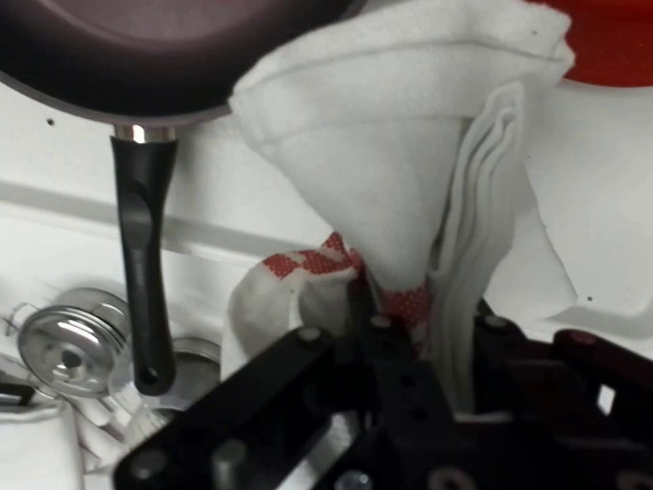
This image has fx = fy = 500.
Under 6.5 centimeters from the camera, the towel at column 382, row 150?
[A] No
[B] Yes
[A] No
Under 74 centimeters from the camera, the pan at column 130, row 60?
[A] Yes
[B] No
[A] Yes
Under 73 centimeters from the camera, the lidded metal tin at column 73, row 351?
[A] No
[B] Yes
[B] Yes
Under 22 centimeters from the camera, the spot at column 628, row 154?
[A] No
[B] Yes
[A] No
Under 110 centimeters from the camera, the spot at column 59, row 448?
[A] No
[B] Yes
[B] Yes
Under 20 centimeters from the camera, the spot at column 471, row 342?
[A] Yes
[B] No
[A] Yes
